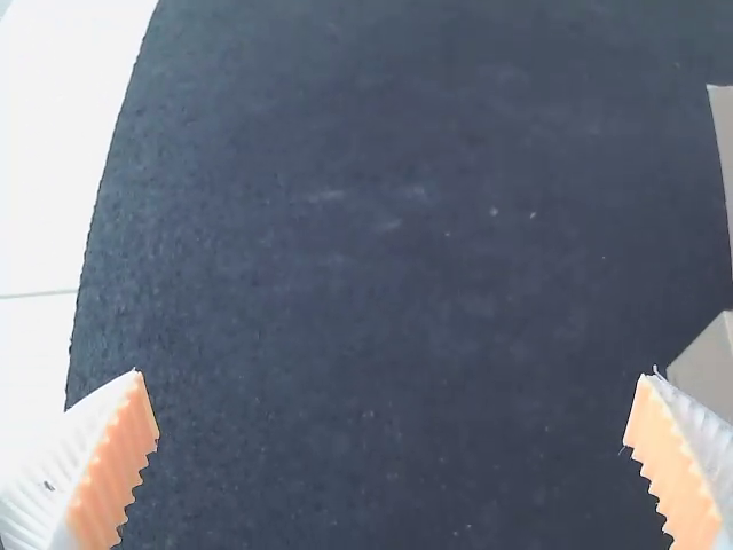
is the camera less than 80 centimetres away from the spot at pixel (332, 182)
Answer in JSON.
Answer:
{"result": true}
